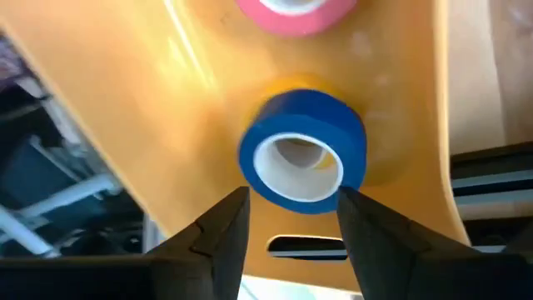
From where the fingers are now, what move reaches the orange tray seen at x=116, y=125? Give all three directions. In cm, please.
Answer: 8.4 cm left, 2.2 cm up and 2.6 cm forward from the fingertips.
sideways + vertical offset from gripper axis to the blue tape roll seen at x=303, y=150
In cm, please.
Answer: Shift 0.8 cm right and 0.1 cm up.
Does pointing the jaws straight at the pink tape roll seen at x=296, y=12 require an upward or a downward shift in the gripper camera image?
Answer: It has to go up to point at the pink tape roll seen at x=296, y=12.
